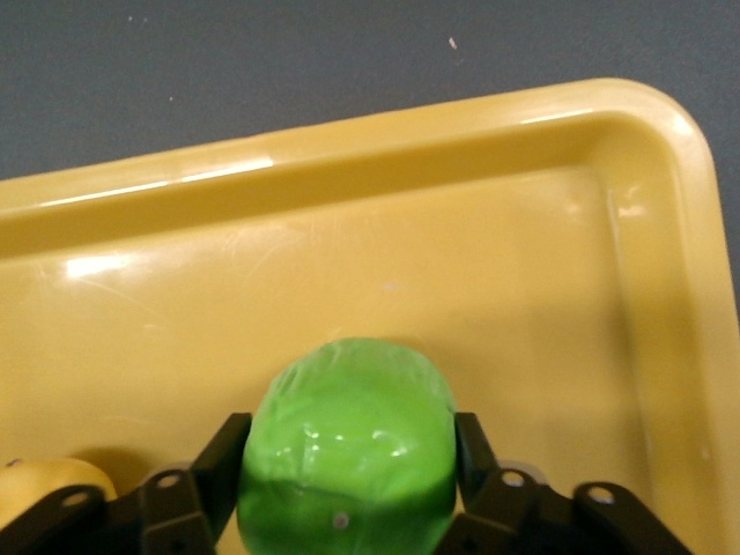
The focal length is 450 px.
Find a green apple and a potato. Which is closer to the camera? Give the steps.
Green apple: pixel (347, 445), depth ≈ 12.0 cm
Potato: pixel (46, 476), depth ≈ 15.2 cm
Compare the depths: 12.0 < 15.2
Answer: green apple
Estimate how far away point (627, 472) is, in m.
0.17
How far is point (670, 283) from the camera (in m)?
0.16
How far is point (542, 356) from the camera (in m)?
0.17
